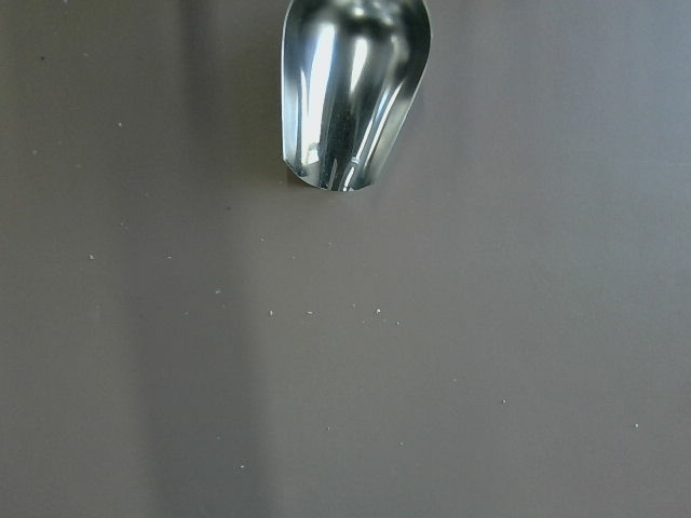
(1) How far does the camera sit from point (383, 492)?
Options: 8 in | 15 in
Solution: 15 in
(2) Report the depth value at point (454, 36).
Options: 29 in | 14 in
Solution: 14 in
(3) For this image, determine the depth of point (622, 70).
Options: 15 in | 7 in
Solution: 15 in
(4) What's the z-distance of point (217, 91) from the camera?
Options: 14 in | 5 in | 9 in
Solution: 14 in
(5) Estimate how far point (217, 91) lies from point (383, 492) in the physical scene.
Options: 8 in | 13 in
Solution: 13 in
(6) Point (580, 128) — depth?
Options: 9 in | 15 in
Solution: 15 in
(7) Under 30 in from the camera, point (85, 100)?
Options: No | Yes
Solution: Yes
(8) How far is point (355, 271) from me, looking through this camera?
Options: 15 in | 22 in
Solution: 15 in
